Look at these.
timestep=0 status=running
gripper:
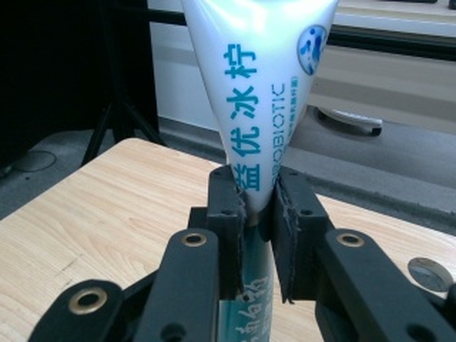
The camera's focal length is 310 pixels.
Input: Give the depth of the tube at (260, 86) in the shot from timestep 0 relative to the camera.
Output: The tube at (260, 86) in the shot from timestep 0 sits about 0.07m away.
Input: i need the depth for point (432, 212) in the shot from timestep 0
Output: About 1.33m from the camera.
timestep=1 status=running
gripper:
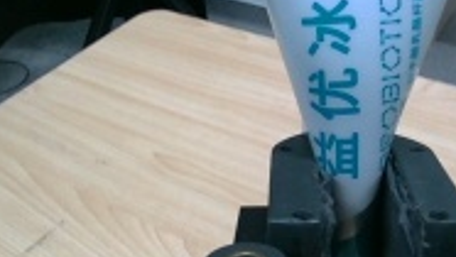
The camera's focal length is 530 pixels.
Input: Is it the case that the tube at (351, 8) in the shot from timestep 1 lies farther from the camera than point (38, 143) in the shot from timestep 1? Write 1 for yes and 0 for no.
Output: 0
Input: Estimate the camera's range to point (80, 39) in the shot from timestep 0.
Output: The camera is 1.42m from point (80, 39) in the shot from timestep 0.
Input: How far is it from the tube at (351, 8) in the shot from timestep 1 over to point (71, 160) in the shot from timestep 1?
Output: Roughly 0.36m in a straight line.
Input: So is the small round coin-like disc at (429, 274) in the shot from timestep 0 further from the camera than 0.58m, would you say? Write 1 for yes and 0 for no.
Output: 0
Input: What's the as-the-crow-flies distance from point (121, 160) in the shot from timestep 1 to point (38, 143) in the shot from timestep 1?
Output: Roughly 0.07m.
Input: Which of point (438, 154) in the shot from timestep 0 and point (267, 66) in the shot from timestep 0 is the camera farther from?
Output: It would be point (438, 154) in the shot from timestep 0.
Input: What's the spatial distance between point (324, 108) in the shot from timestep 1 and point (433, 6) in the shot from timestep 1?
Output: 0.02m or so.
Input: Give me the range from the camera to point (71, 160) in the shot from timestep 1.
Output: Roughly 0.41m.
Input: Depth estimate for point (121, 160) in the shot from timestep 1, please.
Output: 0.40m from the camera.
